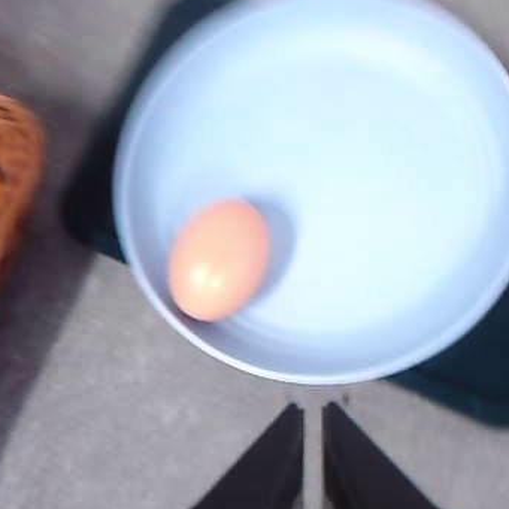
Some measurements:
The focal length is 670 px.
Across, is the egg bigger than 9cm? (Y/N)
N
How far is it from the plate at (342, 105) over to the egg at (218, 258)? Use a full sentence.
The plate at (342, 105) and the egg at (218, 258) sit about 11.2cm from each other.
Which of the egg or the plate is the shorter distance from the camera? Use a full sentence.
Looking at the egg and the plate, what sits nearer the lens is the egg.
